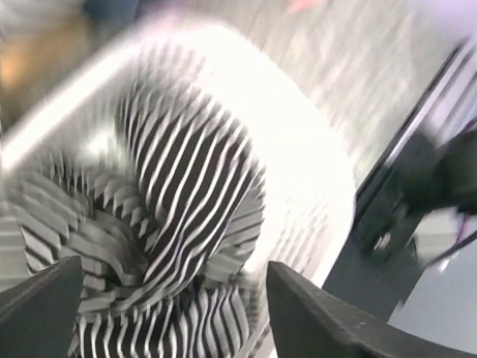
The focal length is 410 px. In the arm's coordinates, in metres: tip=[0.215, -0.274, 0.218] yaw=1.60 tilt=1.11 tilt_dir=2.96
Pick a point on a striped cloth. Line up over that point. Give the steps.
Striped cloth: pixel (162, 229)
Spot straight below the gripper: (115, 278)
Offset right in the image ≈ 0.028 m
Offset up in the image ≈ 0.031 m
Image right, in the arm's axes = (cos(yaw), sin(yaw)) = (cos(1.60), sin(1.60)) = (-0.029, 1.000)
Image up, in the arm's axes = (-sin(yaw), cos(yaw)) = (-1.000, -0.029)
Move = offset right * image right + offset up * image up = 0.028 * (-0.029, 1.000) + 0.031 * (-1.000, -0.029) = (-0.032, 0.027) m
Target = tip + move = (0.215, -0.274) + (-0.032, 0.027) = (0.183, -0.247) m
Distance to move = sqrt((-0.032)^2 + 0.027^2) = 0.042 m
Lined up already (within 0.02 m)? 0.042 >= 0.02, so no
